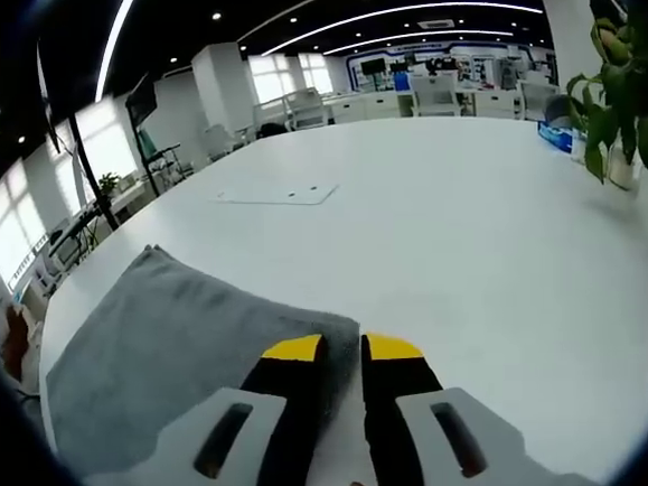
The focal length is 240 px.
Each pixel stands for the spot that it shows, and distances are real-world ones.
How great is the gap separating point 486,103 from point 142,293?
2631 mm

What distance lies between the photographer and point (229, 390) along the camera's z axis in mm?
62

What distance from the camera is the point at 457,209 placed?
21.6 cm

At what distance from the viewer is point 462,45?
385.0 cm

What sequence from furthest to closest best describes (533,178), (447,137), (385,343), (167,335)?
1. (447,137)
2. (533,178)
3. (167,335)
4. (385,343)

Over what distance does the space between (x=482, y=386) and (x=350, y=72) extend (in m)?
7.476

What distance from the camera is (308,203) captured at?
31.1cm

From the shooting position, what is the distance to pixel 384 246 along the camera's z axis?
0.665ft

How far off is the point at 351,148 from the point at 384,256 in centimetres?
37.0

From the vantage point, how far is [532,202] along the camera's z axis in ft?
0.614

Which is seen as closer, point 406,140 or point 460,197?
point 460,197

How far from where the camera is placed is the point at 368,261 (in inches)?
7.65

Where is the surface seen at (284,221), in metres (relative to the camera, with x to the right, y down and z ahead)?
(-0.048, -0.027, 0.288)

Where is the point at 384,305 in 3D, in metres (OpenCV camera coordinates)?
(0.041, 0.043, 0.155)

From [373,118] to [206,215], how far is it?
2424 millimetres

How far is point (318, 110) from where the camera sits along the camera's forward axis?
99.47 inches

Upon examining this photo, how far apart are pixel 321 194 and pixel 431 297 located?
21.9 centimetres

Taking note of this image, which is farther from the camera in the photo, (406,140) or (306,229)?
(406,140)

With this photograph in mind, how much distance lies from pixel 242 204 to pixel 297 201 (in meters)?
0.113

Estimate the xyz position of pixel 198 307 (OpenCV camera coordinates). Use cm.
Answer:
(-12.0, 6.2, 19.7)

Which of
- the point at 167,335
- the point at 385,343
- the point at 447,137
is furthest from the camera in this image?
the point at 447,137

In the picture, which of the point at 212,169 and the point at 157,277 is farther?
the point at 212,169

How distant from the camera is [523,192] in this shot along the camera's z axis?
206 millimetres
